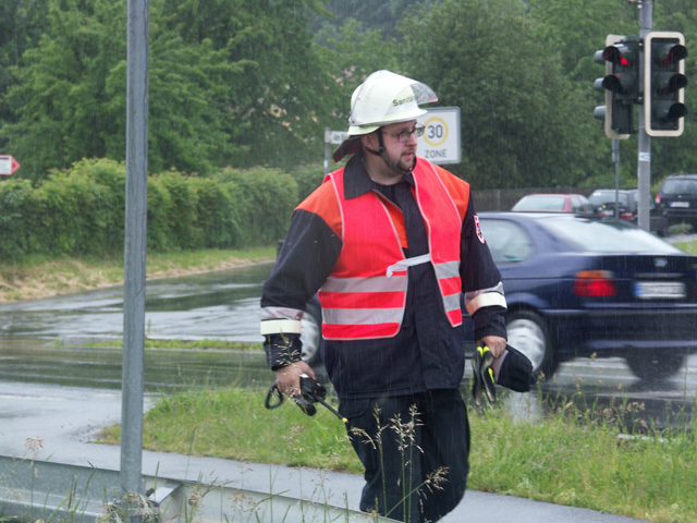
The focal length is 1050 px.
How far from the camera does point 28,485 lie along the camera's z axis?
4.54 metres

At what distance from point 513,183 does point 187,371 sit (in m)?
45.0

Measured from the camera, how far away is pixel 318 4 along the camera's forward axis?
181 feet

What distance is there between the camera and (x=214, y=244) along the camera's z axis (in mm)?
33719

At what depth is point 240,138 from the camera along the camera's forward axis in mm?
54531

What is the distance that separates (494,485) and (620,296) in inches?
161

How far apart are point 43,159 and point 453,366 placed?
139 feet

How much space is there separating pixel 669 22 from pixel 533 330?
6461cm

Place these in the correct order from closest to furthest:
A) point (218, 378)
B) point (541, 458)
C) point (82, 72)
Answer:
1. point (541, 458)
2. point (218, 378)
3. point (82, 72)

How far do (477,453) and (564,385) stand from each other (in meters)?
3.69

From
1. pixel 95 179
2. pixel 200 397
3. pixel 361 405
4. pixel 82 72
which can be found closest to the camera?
pixel 361 405

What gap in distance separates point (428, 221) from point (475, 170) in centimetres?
5025

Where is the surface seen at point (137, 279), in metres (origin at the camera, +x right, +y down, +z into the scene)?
(-0.79, 0.07, 3.91)

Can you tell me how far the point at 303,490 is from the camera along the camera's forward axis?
5.65 meters

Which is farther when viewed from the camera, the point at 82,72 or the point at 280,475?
the point at 82,72

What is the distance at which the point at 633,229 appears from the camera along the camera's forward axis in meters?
10.1

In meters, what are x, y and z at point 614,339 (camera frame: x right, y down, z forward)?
(2.33, 0.68, 9.16)

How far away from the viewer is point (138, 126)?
383 centimetres

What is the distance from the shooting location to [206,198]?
109 feet

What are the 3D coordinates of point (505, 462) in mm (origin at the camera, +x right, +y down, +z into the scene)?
(854, 1090, 5684)

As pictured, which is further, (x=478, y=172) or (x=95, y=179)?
(x=478, y=172)

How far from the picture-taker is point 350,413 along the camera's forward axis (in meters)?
3.61
